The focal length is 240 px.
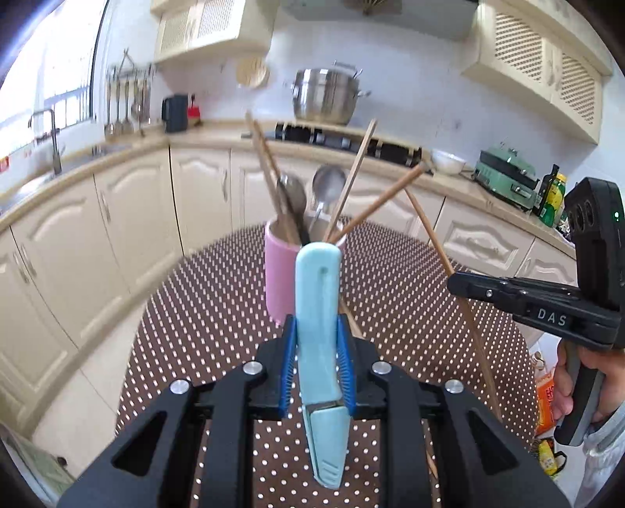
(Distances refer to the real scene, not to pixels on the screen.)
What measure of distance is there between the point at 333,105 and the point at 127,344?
1.38 metres

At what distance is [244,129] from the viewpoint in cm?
104.4

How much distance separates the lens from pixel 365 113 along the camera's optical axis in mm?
1063

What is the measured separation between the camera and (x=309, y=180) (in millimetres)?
802

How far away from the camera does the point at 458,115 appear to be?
884 millimetres

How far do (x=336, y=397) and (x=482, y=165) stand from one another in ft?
3.59

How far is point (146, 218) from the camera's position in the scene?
92.6cm

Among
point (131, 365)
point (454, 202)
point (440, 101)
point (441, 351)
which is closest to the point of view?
point (131, 365)

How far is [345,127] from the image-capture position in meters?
0.89

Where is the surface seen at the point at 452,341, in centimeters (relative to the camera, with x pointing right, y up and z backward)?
(17.9, -10.4, -26.2)

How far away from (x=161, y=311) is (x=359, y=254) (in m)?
0.31

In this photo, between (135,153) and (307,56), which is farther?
(307,56)

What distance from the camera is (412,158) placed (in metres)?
0.88

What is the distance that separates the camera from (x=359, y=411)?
65mm

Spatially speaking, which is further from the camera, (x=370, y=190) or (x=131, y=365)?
(x=370, y=190)

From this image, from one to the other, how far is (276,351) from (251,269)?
0.26 meters

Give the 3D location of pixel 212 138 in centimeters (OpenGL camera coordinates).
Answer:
(-41.2, 49.6, -82.3)

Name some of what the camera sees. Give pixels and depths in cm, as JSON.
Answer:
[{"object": "pale blue knife", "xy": [318, 313], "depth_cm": 11.2}, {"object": "pink cup", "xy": [281, 274], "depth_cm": 23.3}]
